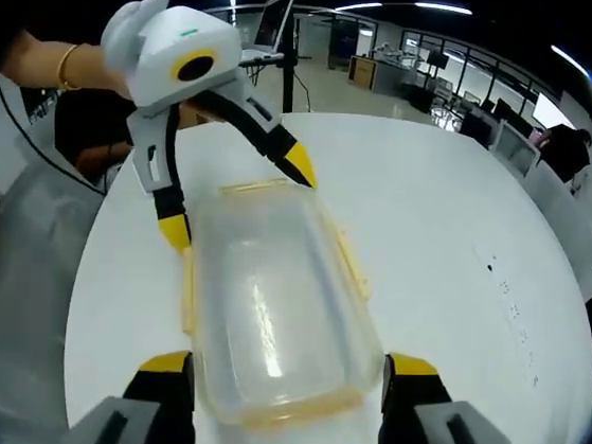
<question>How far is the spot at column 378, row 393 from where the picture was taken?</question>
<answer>13.7 cm</answer>
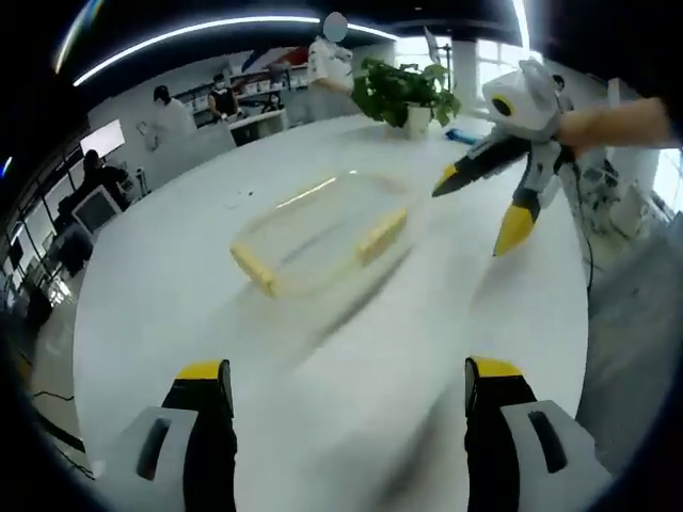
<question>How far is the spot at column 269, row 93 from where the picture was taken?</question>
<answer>350.1 cm</answer>
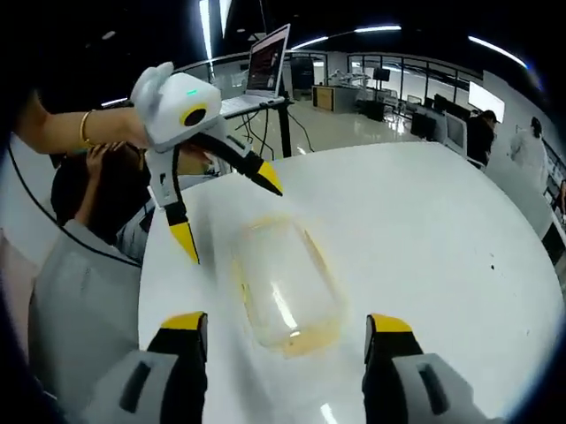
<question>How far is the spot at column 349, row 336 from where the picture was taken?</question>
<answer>16.6 cm</answer>
